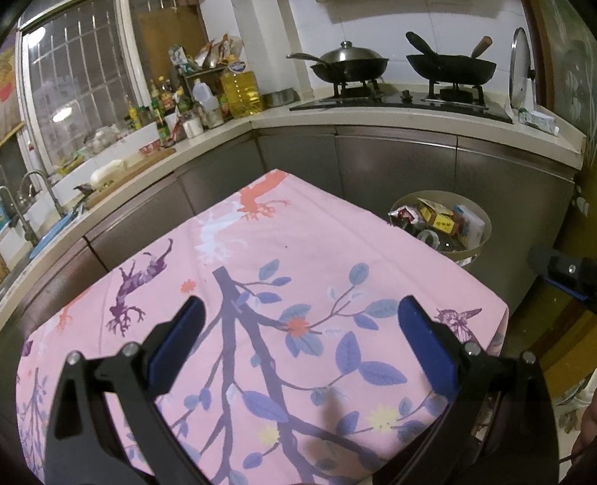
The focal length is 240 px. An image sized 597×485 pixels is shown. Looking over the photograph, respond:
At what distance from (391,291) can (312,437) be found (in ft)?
0.66

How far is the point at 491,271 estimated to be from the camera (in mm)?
564

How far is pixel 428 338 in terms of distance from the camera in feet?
0.26

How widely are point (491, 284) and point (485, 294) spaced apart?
526 millimetres

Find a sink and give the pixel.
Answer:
(14, 274)

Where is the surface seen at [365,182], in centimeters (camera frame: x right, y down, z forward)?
(21.5, -19.3, 72.5)

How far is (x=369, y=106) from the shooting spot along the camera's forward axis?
60.4 cm

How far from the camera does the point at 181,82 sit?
901 millimetres

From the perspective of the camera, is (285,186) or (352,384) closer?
(352,384)

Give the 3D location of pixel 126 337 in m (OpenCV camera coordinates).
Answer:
(-0.290, 0.162, 0.296)

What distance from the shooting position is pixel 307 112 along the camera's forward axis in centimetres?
70.7

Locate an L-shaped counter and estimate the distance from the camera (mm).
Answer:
[374,122], 565 mm

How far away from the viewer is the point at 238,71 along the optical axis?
2.812 ft

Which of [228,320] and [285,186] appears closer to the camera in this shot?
[228,320]

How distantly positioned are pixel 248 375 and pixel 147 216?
0.65 m

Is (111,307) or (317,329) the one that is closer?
(317,329)

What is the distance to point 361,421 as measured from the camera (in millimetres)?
180

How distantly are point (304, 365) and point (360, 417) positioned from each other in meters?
0.09

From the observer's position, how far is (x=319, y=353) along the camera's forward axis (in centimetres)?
24.7

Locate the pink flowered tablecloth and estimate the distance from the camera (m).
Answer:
[282,262], 0.363 m
